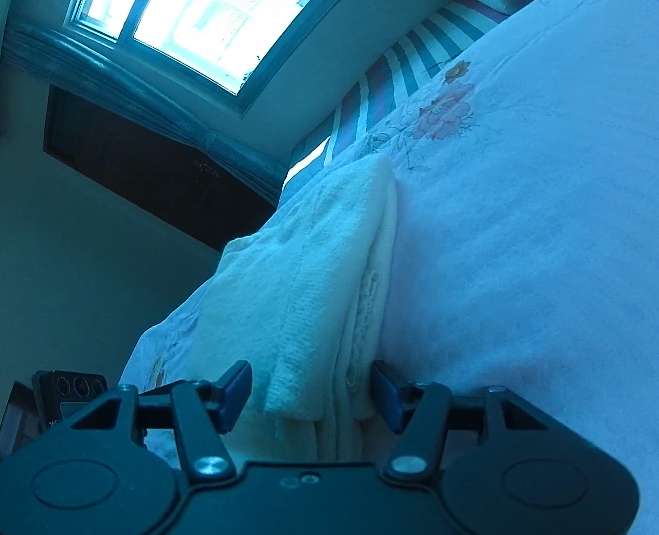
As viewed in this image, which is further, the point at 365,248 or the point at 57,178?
the point at 57,178

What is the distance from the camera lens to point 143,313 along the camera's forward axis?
2.216 metres

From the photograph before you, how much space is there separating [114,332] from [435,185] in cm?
249.5

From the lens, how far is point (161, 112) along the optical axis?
160.7 cm

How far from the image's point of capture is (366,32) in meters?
1.374

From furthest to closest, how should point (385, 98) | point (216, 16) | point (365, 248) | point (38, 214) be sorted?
point (38, 214)
point (216, 16)
point (385, 98)
point (365, 248)

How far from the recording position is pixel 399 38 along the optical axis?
137.6 cm

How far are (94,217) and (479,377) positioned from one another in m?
2.819

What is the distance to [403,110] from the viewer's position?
270mm

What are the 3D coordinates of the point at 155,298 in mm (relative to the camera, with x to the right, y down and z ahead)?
(-1318, 221, 2312)

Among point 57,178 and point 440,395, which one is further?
point 57,178

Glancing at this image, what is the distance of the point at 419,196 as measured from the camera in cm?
19.7

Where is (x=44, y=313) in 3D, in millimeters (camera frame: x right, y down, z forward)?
(-2009, 285, 1731)

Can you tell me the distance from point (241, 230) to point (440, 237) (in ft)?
8.114

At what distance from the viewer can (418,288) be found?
16.2cm

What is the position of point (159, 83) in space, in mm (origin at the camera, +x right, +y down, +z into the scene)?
(-980, -1120, 1594)

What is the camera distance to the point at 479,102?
18.4 cm

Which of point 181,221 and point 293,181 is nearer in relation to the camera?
point 293,181

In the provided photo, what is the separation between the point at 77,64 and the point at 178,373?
2.104 meters

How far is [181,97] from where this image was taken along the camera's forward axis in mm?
1677

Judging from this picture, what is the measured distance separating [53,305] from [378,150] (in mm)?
2533

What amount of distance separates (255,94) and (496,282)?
1941 mm

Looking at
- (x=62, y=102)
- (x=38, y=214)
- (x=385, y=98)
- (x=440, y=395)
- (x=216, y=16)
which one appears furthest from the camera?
(x=38, y=214)
